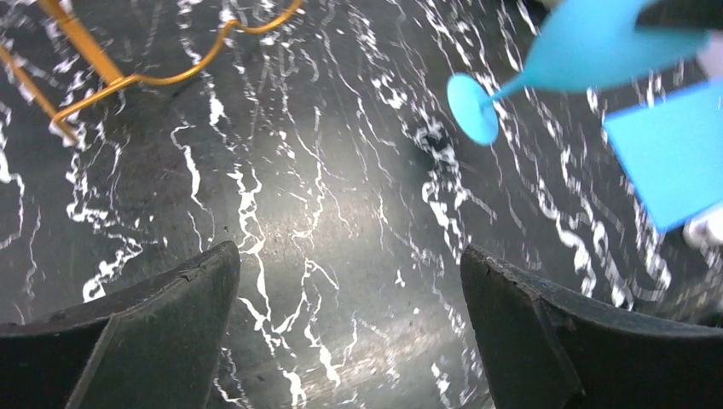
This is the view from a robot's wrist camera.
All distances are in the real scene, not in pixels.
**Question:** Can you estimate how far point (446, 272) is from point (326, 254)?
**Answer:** roughly 12.5 centimeters

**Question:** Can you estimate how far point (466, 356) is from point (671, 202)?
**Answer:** roughly 35.8 centimeters

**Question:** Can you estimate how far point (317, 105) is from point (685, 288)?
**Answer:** roughly 50.0 centimeters

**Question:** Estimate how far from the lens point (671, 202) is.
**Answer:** roughly 47.5 centimeters

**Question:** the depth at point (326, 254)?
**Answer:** roughly 35.3 centimeters

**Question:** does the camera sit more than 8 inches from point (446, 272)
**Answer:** yes

